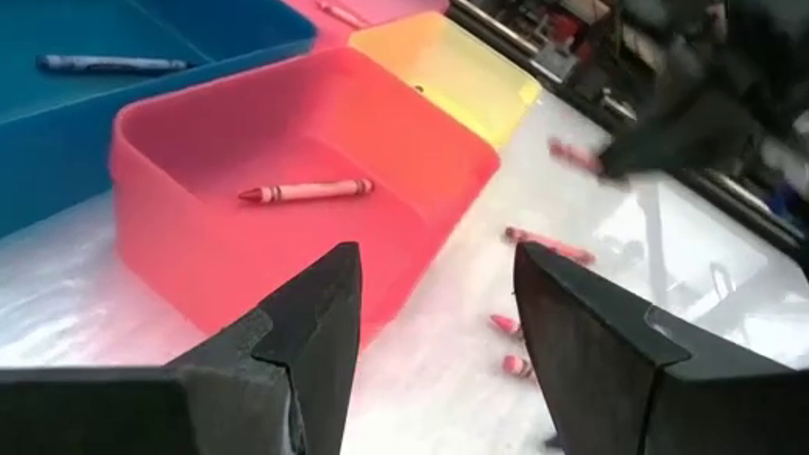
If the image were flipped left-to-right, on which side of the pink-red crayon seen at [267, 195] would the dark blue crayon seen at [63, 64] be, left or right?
right
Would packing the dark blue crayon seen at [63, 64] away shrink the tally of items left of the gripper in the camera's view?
yes
